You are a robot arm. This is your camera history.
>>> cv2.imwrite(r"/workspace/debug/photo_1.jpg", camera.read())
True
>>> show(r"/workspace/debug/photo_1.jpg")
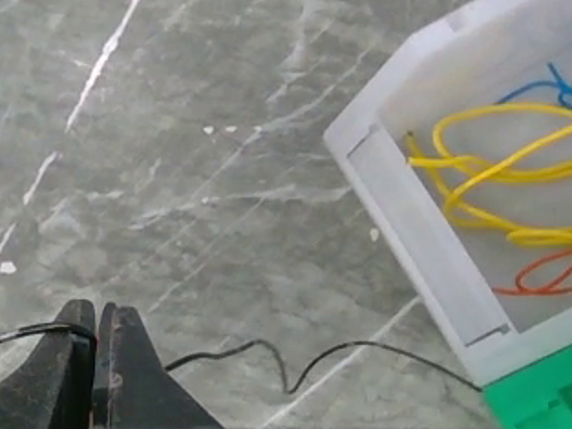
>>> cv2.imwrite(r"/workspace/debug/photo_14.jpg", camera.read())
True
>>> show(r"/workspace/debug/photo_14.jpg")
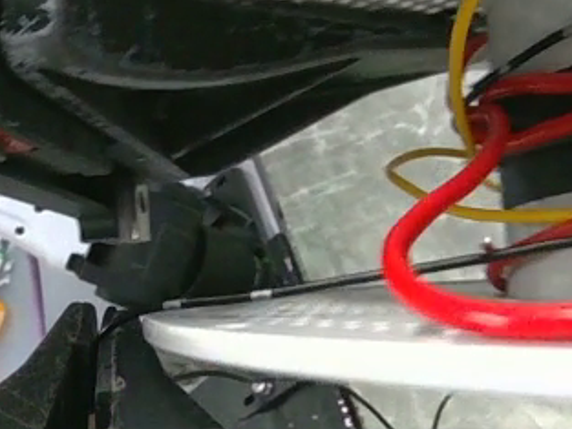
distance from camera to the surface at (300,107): 200mm.
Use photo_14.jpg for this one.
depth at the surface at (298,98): 196mm.
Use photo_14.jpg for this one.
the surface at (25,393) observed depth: 91mm.
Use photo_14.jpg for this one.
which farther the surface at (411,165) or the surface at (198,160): The surface at (411,165).
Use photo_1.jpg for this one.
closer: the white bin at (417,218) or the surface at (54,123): The white bin at (417,218).
